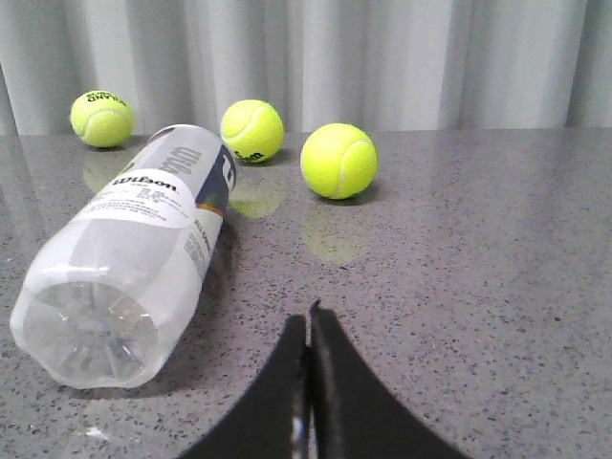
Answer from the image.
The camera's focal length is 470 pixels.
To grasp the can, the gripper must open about 0.069 m.
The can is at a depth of 0.209 m.
